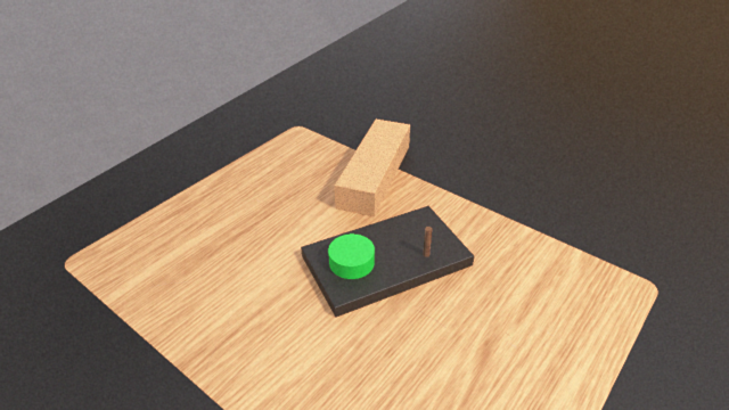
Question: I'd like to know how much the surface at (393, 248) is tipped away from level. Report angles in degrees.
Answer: 0 degrees

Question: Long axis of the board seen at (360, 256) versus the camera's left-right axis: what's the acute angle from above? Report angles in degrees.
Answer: 26 degrees

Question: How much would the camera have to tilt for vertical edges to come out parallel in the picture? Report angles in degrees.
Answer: 39 degrees

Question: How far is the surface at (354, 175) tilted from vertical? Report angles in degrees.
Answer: 90 degrees

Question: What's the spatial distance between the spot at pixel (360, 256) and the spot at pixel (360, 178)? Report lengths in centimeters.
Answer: 10.0 cm

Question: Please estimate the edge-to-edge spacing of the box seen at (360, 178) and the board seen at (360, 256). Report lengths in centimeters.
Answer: 1.8 cm

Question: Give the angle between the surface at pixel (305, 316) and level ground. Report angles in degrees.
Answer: 0 degrees

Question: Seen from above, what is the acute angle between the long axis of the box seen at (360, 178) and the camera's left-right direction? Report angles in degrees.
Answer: 71 degrees

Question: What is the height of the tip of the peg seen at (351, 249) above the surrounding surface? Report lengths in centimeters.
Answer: 1.4 cm

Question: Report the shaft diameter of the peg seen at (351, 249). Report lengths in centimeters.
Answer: 3.7 cm

